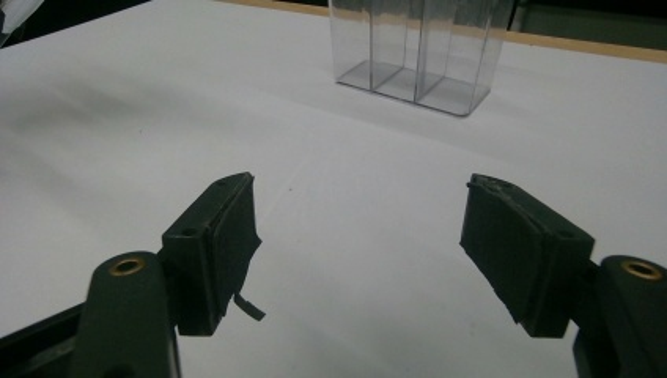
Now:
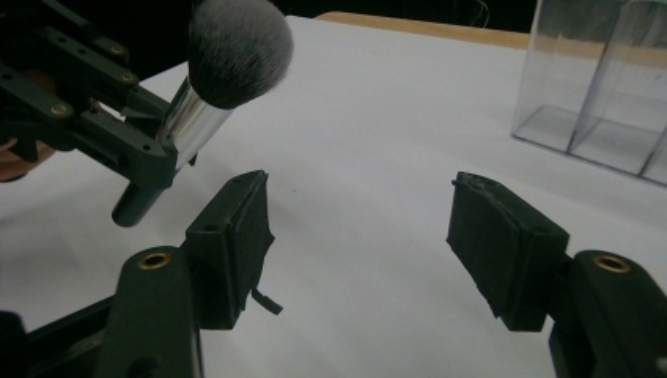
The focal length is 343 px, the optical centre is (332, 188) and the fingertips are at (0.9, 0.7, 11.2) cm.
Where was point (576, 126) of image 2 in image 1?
[370, 70]
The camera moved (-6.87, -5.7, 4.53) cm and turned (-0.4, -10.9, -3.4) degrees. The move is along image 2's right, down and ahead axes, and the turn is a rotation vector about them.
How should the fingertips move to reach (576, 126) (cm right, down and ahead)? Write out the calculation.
Same point in image 1: (370, 70)
Lens distortion: small
With the camera's turn undone = (370, 70) rotated by (0.4, 10.9, 3.4) degrees = (446, 67)
Parallax in x = 446 - 576 = -130 px
Pixels from centre = 446 - 332 = 114 px
Depth = (focal length * move right - pixels from centre * move ahead) / parallax = (343 * (-6.87) - 114 * 4.53) / (-130) = (-2356.41 - 516.42) / (-130) = -2872.83 / (-130) = 22.1 cm
Right of the camera = (x - centre x) * depth / focal length = (576 - 332) * 22.1 / 343 = 15.7 cm
Down from the camera = (y - centre y) * depth / focal length = (126 - 188) * 22.1 / 343 = -4.0 cm
From the fingertips = (right, down, depth) - fingertips = (15.7, -4.0, 22.1) - (0.9, 0.7, 11.2) = (14.8, -4.7, 10.9) cm
Between the fingers? no
